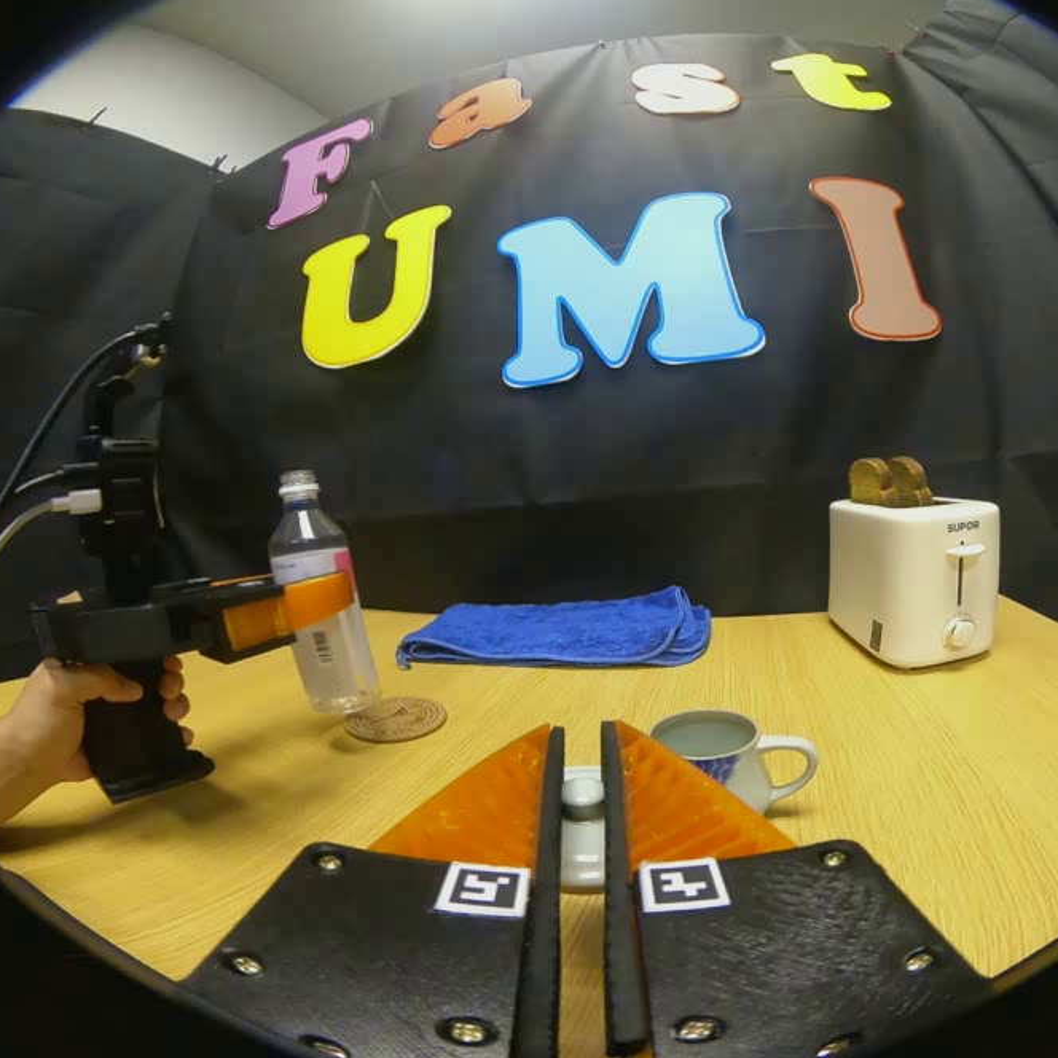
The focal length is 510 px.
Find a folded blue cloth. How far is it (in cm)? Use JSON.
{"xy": [558, 633], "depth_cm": 55.8}
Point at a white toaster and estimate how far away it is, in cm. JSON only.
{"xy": [913, 580], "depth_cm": 36.7}
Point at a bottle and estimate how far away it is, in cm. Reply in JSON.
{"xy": [336, 666], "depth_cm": 29.1}
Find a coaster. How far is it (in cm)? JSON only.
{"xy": [394, 719], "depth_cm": 37.8}
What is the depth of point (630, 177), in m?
0.623
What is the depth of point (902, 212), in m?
0.527
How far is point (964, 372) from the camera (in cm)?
53.3
